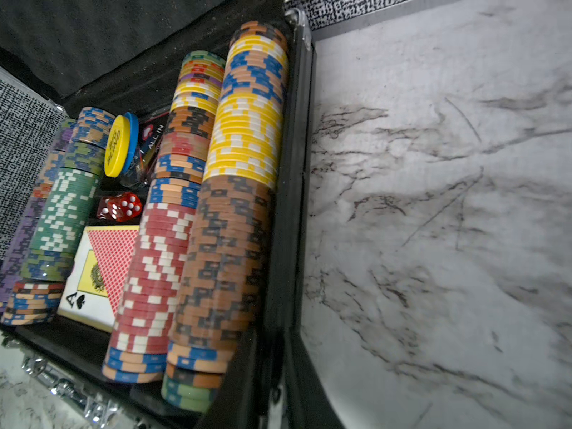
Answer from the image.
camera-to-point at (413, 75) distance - 4.8 inches
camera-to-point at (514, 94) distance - 4.0 inches
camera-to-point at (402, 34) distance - 5.2 inches
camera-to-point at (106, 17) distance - 6.1 inches
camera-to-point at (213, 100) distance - 5.4 inches
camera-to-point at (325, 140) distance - 5.3 inches
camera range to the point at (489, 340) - 3.4 inches
